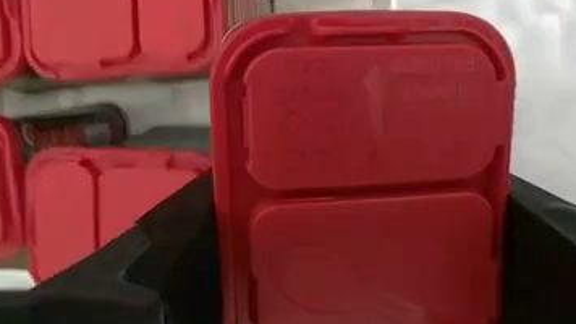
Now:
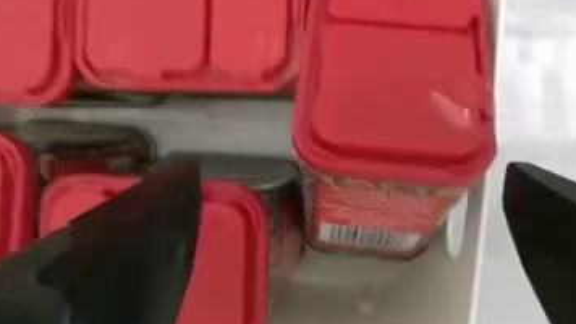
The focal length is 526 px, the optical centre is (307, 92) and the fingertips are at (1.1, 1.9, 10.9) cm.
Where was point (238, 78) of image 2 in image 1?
[166, 61]
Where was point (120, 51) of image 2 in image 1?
[61, 45]
